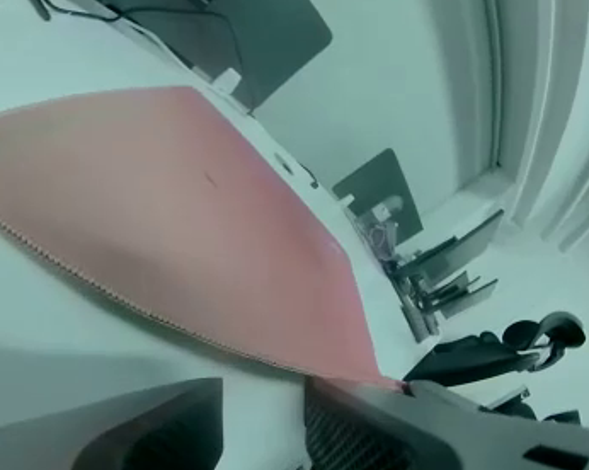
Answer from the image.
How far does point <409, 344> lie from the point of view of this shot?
66.5cm

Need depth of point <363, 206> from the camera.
103.6cm

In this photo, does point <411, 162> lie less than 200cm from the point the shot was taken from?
yes

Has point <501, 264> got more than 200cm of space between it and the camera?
yes

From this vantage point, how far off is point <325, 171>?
122.3cm

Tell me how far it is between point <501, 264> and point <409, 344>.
261.7cm

